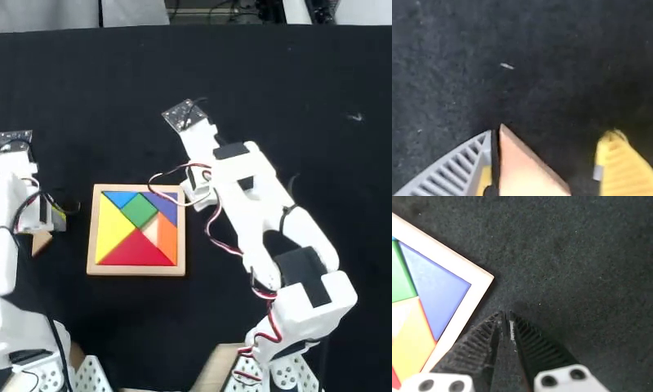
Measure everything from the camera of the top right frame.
Next, the distance between the point at (620, 157) and the tan triangle @ (524, 194). Measure in inches.
=> ~1.3 inches
The point at (578, 18) to the point at (440, 93), how far, in inches?
=> ~1.9 inches
Using depth, how far is the point at (648, 51) from the point at (555, 51), in inches?
=> ~1.1 inches
What's the as-the-crow-flies distance from the point at (582, 182) to the point at (551, 180), in inches?
=> ~0.5 inches
At what distance from the camera does the tan triangle @ (524, 194) appear, in inches?
=> ~4.5 inches
How far is the point at (620, 157) from me, looking through this camera, in inches?
=> ~4.1 inches
How far away from the viewer does the point at (578, 18) sit, in inches?
=> ~3.8 inches
From this vantage point, how far off is the point at (582, 182), in inches?
=> ~4.7 inches
